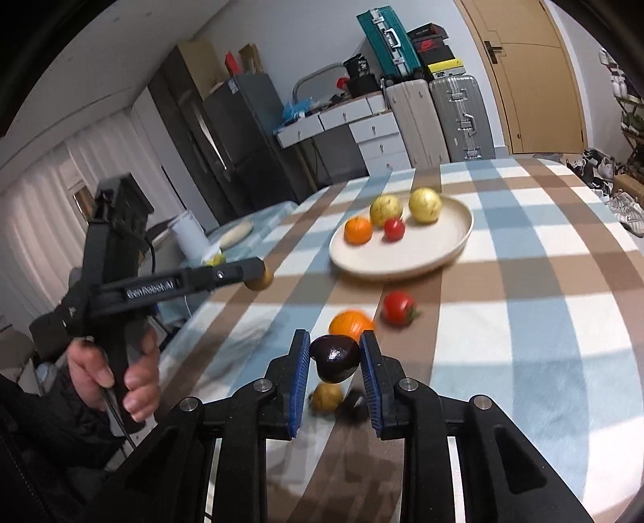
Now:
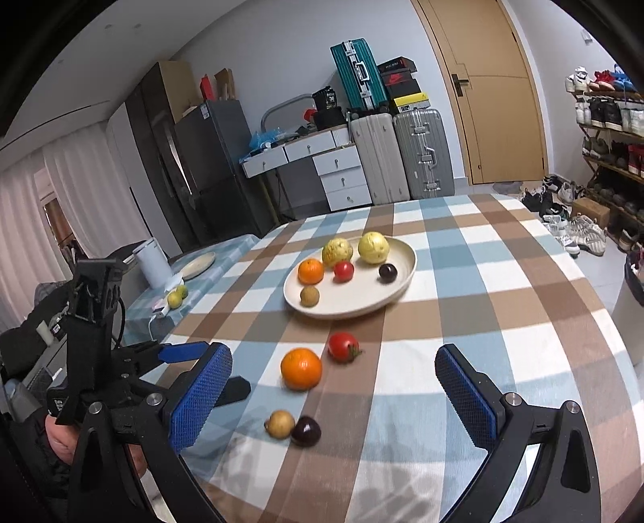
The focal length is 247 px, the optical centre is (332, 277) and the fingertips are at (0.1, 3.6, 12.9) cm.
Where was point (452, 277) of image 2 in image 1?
[510, 238]
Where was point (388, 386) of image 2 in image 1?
[450, 352]
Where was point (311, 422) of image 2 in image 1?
[362, 395]
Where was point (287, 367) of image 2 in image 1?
[337, 330]
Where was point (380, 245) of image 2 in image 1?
[433, 201]
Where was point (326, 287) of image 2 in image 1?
[376, 246]
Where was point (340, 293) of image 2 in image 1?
[391, 252]
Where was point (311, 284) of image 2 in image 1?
[359, 243]
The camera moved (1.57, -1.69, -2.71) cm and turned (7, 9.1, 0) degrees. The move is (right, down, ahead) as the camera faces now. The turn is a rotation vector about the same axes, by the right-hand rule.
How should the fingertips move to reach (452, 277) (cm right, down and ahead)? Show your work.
Same point in image 1: (510, 238)
Lens distortion: too large to triangulate
Depth by eye ≈ 31.2 cm
Right of the camera ≈ 16.5 cm
Down from the camera ≈ -0.1 cm
From the fingertips = (right, down, depth) − fingertips = (16.5, -0.1, 31.2) − (0.1, 3.6, 12.9) = (16.4, -3.7, 18.3) cm
Between the fingers? no
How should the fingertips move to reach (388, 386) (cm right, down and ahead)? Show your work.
Same point in image 1: (450, 352)
Lens distortion: too large to triangulate
Depth by eye ≈ 21.1 cm
Right of the camera ≈ 5.2 cm
Down from the camera ≈ 10.2 cm
From the fingertips = (right, down, depth) − fingertips = (5.2, 10.2, 21.1) − (0.1, 3.6, 12.9) = (5.1, 6.6, 8.2) cm
Between the fingers? no
